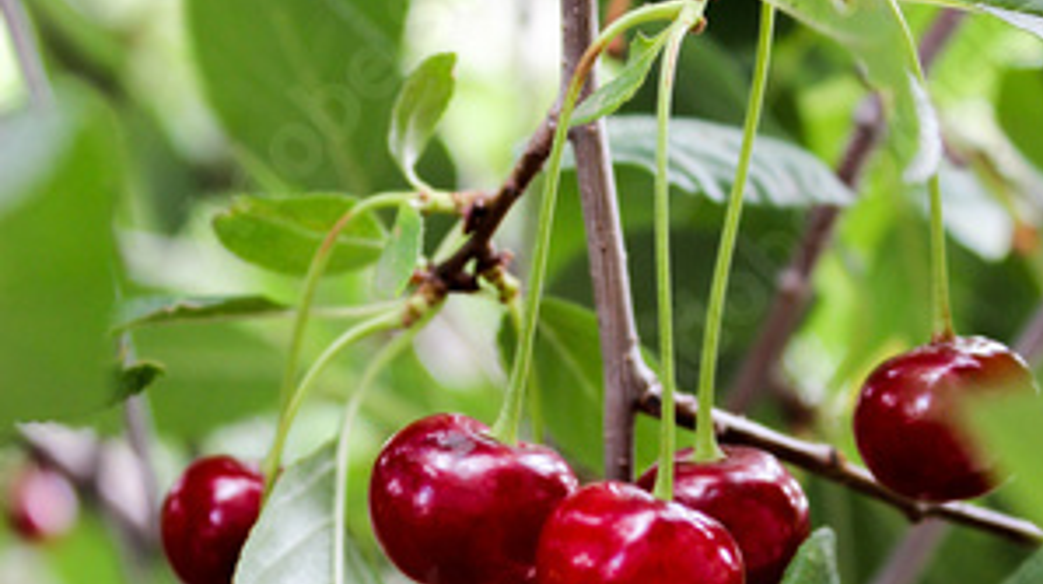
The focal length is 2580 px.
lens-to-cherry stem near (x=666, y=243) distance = 9.7 inches
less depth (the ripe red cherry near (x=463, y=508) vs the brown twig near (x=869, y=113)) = the ripe red cherry
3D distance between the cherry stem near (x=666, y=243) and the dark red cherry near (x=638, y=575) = 1.3 inches
